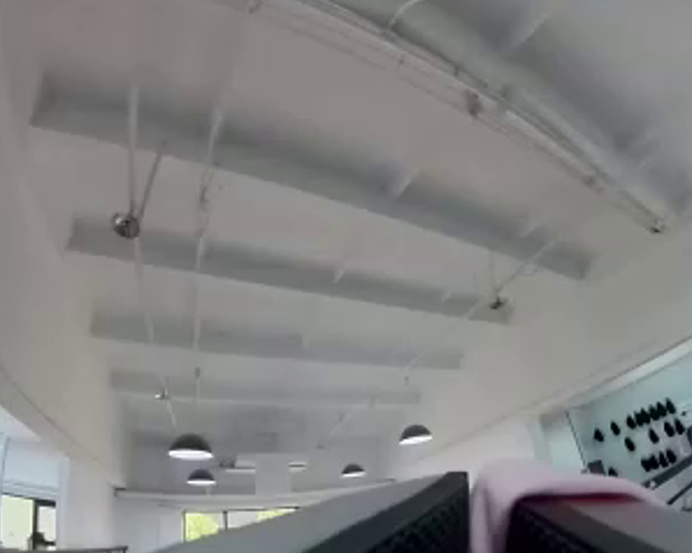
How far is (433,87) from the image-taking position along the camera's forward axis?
2120mm

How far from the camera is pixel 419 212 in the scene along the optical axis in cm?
320.7

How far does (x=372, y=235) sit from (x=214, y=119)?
1822 millimetres

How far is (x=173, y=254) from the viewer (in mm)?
3775

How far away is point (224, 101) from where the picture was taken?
7.986 feet

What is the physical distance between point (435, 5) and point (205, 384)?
6.020m

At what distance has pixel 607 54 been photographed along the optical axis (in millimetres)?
1779

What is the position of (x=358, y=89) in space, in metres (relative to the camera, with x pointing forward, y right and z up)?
(2.371, 0.027, 1.292)

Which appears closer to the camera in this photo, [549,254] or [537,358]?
[549,254]

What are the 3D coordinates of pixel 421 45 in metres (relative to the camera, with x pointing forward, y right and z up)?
(1.847, 0.346, 1.349)

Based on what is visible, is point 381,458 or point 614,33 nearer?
point 614,33

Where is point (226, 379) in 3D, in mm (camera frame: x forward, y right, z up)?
(5907, -2020, -1644)

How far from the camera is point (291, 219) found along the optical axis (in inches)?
137.63

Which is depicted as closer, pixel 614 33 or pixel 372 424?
pixel 614 33

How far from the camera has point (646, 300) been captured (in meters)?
3.091

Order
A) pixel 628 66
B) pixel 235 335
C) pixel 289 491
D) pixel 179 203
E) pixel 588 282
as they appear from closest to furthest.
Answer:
1. pixel 628 66
2. pixel 179 203
3. pixel 588 282
4. pixel 235 335
5. pixel 289 491

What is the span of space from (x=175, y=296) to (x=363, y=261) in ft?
7.526

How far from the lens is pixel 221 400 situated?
5873 millimetres

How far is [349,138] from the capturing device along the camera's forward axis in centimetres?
271.1

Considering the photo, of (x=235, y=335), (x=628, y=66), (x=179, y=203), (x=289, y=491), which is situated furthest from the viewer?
(x=289, y=491)

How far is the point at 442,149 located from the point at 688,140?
2.387 metres

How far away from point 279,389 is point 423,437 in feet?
8.660

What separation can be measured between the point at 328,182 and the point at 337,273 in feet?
4.566
